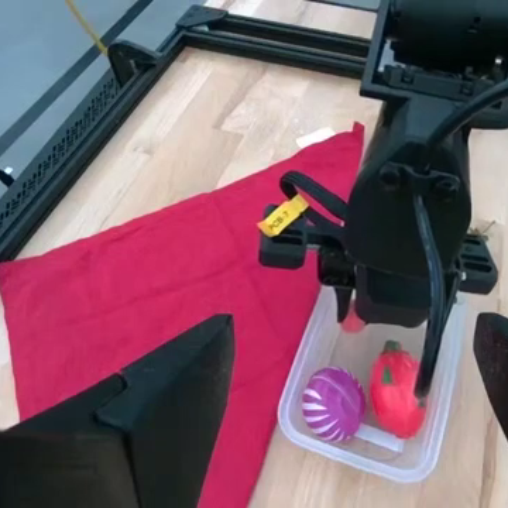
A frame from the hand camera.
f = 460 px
<question>The purple-and-white striped ball narrower than 30 mm?
Options: Yes | No</question>
<answer>No</answer>
<question>What camera-frame translation would place the purple-and-white striped ball seen at (333, 402) exactly where the large red fruit seen at (400, 409) is (left/right, up/down, forward/back)?
Options: left by 50 mm, down by 5 mm, back by 1 mm | right by 50 mm, down by 5 mm, back by 1 mm</question>
<answer>right by 50 mm, down by 5 mm, back by 1 mm</answer>
